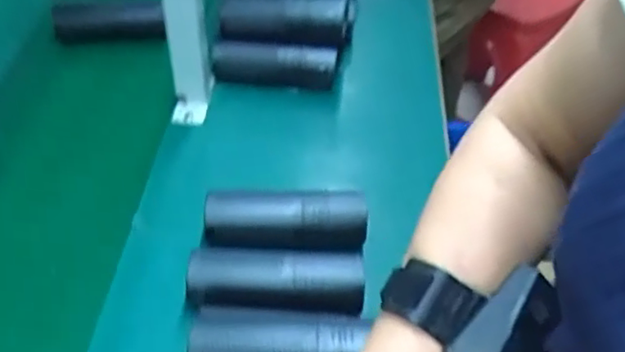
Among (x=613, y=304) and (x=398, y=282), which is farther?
(x=398, y=282)

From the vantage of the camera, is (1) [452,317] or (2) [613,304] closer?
(2) [613,304]

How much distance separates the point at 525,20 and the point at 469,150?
4.660ft

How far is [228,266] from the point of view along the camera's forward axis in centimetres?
56.8

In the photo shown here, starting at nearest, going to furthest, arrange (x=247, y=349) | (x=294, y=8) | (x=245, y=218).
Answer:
(x=247, y=349) < (x=245, y=218) < (x=294, y=8)

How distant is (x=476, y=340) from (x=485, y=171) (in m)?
0.102

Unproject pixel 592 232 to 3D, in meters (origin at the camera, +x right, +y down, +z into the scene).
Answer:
(0.095, 0.019, 0.219)

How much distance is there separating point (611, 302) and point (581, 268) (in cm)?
1.6

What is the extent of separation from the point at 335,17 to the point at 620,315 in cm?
67.9

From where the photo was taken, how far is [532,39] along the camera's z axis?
1728 millimetres

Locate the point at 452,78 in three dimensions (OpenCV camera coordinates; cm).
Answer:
(36.2, -25.2, 165.2)

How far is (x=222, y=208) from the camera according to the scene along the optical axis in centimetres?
63.6

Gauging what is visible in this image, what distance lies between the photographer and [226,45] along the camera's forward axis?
2.704 feet

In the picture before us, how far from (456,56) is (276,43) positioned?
0.876 meters

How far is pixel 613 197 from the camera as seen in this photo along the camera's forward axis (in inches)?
8.48

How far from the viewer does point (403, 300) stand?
35.0cm

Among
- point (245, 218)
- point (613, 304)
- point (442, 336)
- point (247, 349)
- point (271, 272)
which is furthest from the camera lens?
point (245, 218)

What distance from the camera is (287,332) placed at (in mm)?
482

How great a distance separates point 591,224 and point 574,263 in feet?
0.047

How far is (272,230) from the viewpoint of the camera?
2.109ft

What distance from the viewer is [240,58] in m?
0.831

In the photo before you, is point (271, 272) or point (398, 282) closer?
point (398, 282)

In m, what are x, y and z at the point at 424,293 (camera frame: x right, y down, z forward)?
(0.061, 0.065, 0.349)
